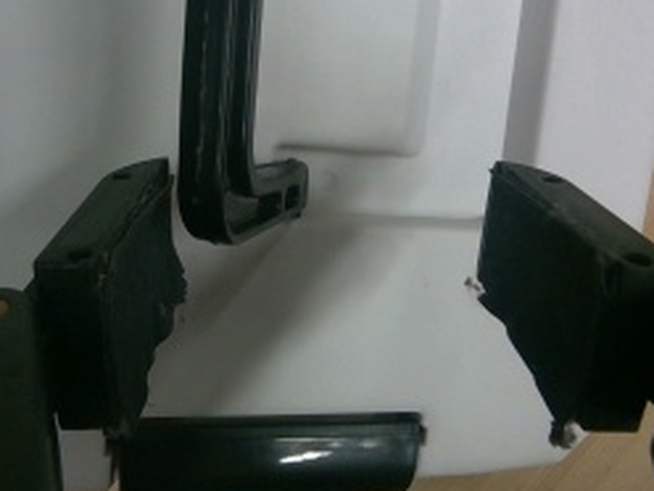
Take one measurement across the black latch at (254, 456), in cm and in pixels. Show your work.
Physical span: about 6.8 cm
Endpoints: (119, 460), (417, 453)
Span in pixels = sqrt((417 - 119)^2 + (460 - 453)^2) = 298 px
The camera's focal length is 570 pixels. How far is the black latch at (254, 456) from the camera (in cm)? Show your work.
Depth = focal length * physical span / span in pixels = 570 * 6.8 / 298 = 13.0 cm
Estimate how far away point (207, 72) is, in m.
0.075
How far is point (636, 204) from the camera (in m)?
0.140
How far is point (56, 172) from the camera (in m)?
0.121
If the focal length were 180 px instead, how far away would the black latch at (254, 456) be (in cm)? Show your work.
Depth = focal length * physical span / span in pixels = 180 * 6.8 / 298 = 4.1 cm
